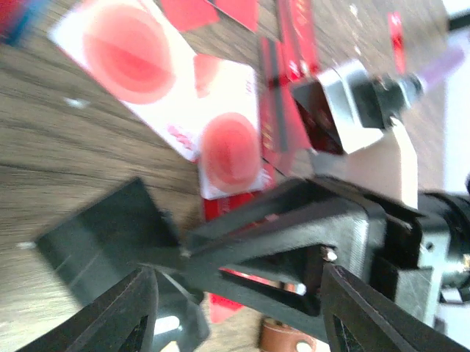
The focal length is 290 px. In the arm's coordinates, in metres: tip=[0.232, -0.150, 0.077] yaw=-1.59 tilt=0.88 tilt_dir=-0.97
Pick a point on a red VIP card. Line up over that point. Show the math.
Red VIP card: at (244, 12)
Going straight down, the gripper lands at: (143, 250)
Error right in the image ≈ 0.072 m
Error up in the image ≈ 0.151 m
Image right, in the arm's axes = (cos(yaw), sin(yaw)) = (cos(-1.59), sin(-1.59)) = (-0.019, -1.000)
Image up, in the arm's axes = (-sin(yaw), cos(yaw)) = (1.000, -0.019)
Move = error right · image right + error up · image up = 0.072 · (-0.019, -1.000) + 0.151 · (1.000, -0.019) = (0.150, -0.075) m
Target = tip + move = (0.232, -0.150) + (0.150, -0.075) = (0.382, -0.225) m
Distance to move = √(0.150² + (-0.075)²) = 0.168 m
Lined up before the move (within 0.02 m)? 0.168 ≥ 0.02, so no
